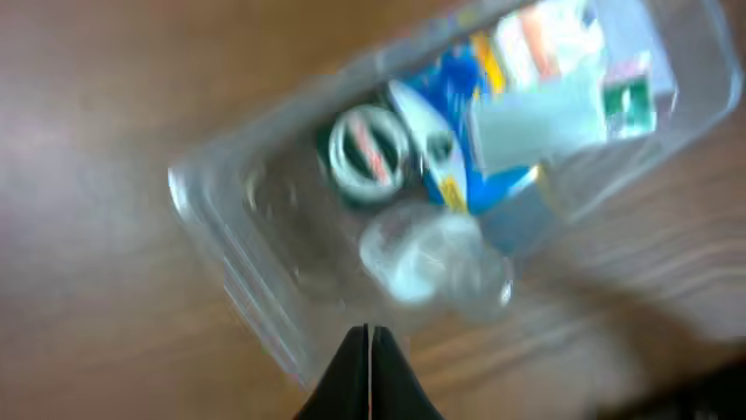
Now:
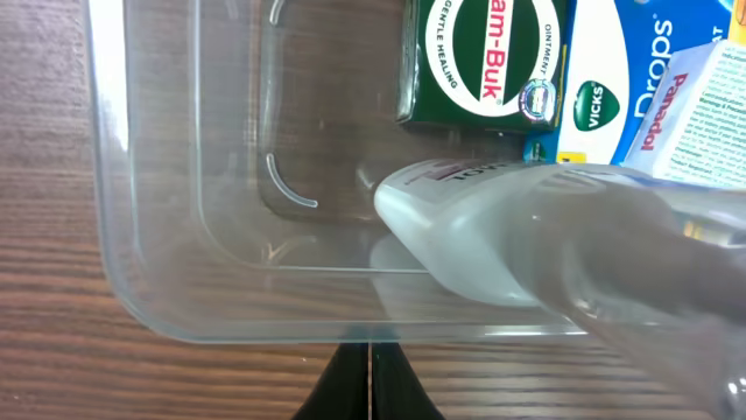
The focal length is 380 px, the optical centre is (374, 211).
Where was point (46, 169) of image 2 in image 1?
[130, 272]
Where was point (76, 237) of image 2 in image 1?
[161, 304]
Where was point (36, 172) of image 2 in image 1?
[125, 275]
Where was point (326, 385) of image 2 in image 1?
on the gripper
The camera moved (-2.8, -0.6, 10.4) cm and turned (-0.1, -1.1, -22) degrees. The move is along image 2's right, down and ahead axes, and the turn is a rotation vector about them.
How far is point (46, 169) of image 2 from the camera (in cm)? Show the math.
Match in image 1: (130, 272)
Lens distortion: small
With the camera's turn undone = (130, 272) rotated by (0.1, 1.1, 22) degrees = (135, 177)
Parallax in x = 135 - 46 = 89 px
Pixels from centre = 135 - 374 = -239 px
Depth = (focal length * move right - pixels from centre * move ahead) / parallax = (380 * (-2.8) - (-239) * 10.4) / 89 = (-1064 - (-2485.6)) / 89 = 1421.6 / 89 = 16.0 cm
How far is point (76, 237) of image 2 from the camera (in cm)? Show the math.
Match in image 1: (161, 304)
Lens distortion: small
With the camera's turn undone = (161, 304) rotated by (0.1, 1.1, 22) degrees = (152, 218)
Parallax in x = 152 - 76 = 76 px
Pixels from centre = 152 - 374 = -222 px
Depth = (focal length * move right - pixels from centre * move ahead) / parallax = (380 * (-2.8) - (-222) * 10.4) / 76 = (-1064 - (-2308.8)) / 76 = 1244.8 / 76 = 16.4 cm
